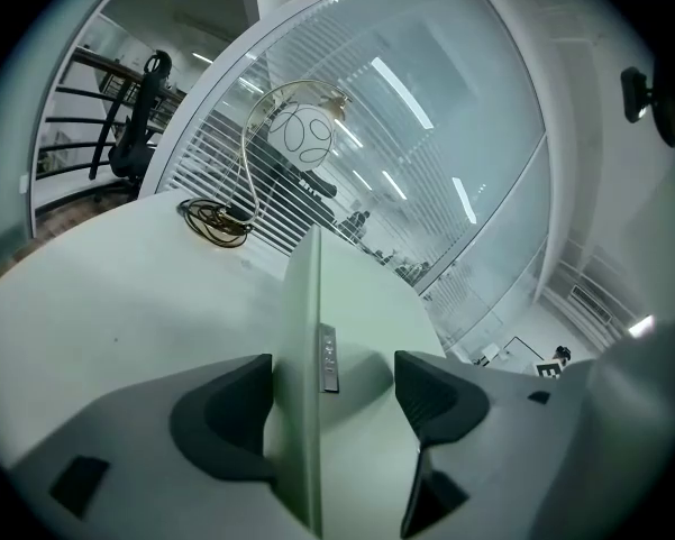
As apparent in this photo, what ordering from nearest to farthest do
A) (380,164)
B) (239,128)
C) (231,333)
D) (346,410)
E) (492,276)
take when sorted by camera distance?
(346,410), (231,333), (239,128), (380,164), (492,276)

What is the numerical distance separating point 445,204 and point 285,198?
0.585 meters

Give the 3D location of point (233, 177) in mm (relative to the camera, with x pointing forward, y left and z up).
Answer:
(369, 269, 241)

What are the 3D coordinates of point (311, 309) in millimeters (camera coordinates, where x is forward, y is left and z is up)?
(85, 13, -20)

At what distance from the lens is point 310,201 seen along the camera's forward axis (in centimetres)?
46.1

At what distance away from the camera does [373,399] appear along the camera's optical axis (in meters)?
0.072

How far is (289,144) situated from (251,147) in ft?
0.649

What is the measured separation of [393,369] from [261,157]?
1.649 ft

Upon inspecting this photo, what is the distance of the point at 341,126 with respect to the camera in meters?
0.380

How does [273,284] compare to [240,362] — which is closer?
[240,362]

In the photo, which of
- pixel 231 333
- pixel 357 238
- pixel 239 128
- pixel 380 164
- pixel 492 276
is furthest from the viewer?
pixel 492 276

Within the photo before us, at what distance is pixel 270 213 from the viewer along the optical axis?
438mm

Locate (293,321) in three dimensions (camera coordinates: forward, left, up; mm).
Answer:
(89, 24, -28)

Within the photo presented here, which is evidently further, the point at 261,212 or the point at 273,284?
the point at 261,212

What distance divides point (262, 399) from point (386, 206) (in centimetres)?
57.8

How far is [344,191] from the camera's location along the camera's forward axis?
0.475 metres

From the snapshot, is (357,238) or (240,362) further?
(357,238)

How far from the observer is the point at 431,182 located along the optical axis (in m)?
0.524

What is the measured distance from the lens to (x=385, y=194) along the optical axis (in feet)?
1.681

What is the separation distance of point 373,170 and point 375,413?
0.550 m

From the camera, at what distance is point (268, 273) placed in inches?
14.04

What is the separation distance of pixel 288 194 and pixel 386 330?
0.442 m

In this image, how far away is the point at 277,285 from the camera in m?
0.346
